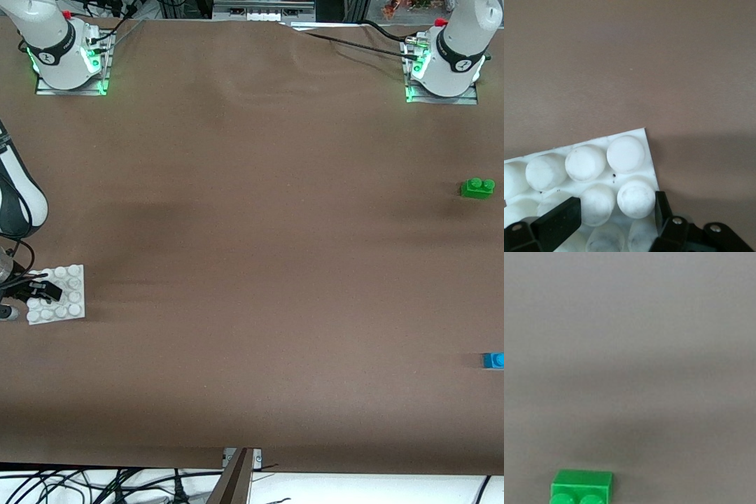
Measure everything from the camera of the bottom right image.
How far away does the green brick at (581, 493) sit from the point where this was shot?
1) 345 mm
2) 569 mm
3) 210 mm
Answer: 2
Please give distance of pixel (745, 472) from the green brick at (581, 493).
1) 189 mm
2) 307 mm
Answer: 1
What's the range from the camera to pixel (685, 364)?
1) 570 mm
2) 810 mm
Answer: 1
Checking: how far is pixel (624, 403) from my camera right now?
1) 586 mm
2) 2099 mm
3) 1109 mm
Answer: 1
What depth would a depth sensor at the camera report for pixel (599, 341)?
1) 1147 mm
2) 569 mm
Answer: 2
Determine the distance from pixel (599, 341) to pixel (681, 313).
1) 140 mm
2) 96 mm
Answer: 2
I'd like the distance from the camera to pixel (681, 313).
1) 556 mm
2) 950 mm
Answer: 1
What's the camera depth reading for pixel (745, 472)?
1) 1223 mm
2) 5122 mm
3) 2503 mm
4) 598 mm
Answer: 4
